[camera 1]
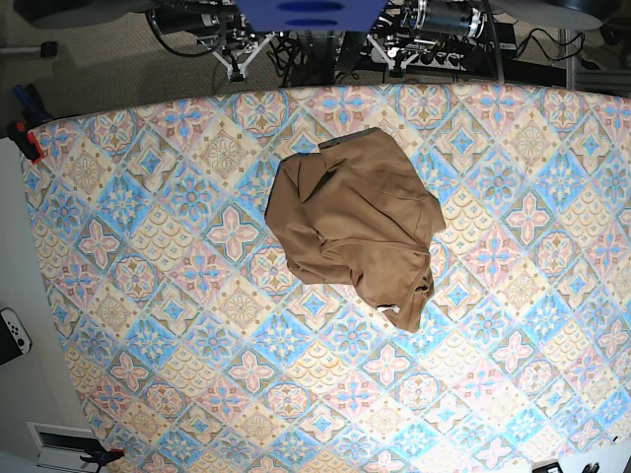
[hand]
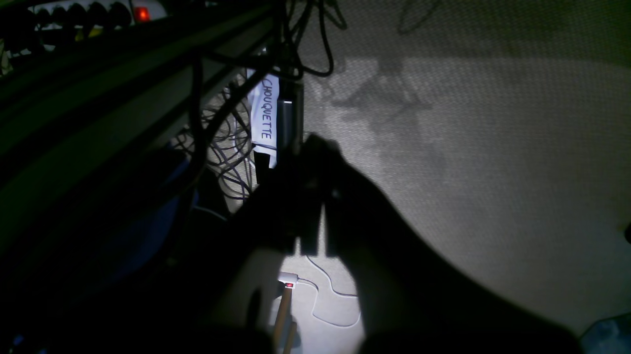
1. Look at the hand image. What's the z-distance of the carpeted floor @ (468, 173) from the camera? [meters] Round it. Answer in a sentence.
The image puts the carpeted floor @ (468, 173) at a depth of 0.43 meters.
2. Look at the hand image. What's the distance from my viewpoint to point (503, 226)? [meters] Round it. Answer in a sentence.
Seen from the camera, point (503, 226) lies at a depth of 0.48 meters.
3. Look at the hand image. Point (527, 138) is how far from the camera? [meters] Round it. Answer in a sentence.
The camera sees point (527, 138) at a depth of 0.39 meters.
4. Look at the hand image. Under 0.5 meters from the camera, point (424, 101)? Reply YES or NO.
YES
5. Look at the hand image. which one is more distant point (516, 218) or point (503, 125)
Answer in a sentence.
Comparing point (516, 218) with point (503, 125), the object at greater depth is point (516, 218).
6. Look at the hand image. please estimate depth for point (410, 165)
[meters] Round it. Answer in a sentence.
The estimated depth of point (410, 165) from the camera is 0.43 meters.
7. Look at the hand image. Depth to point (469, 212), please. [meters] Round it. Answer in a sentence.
From the lens, point (469, 212) is about 0.47 meters away.
